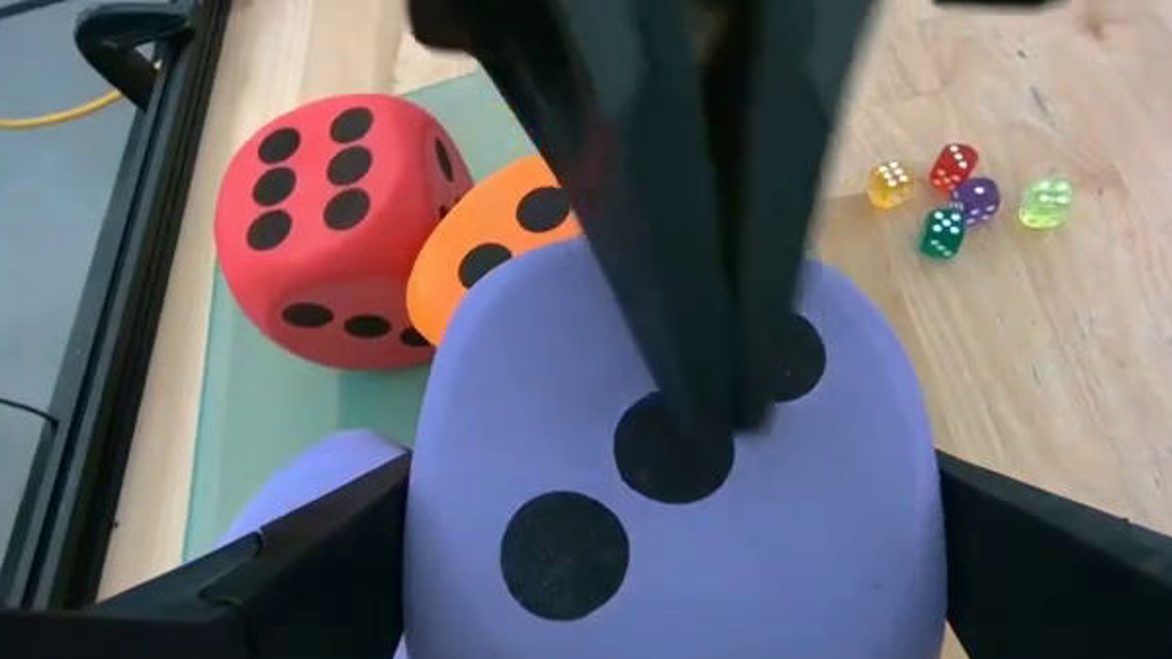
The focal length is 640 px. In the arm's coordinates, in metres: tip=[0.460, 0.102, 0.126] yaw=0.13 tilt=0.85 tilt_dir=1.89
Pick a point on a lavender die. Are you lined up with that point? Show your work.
Lavender die: pixel (664, 528)
Spot straight below the gripper: (666, 469)
Gap right in the image ≈ 0.003 m
Gap up in the image ≈ -0.017 m
Image right, in the arm's axes = (cos(yaw), sin(yaw)) = (cos(0.13), sin(0.13)) = (0.992, 0.130)
Image up, in the arm's axes = (-sin(yaw), cos(yaw)) = (-0.130, 0.992)
Move = gap right × image right + gap up × image up = 0.003 × (0.992, 0.130) + (-0.017) × (-0.130, 0.992) = (0.005, -0.016) m
Goal = tip + move = (0.460, 0.102) + (0.005, -0.016) = (0.465, 0.086) m
Length of the move = √(0.005² + (-0.016)²) = 0.017 m
Lined up (within 0.02 m)? 0.017 < 0.02, so yes
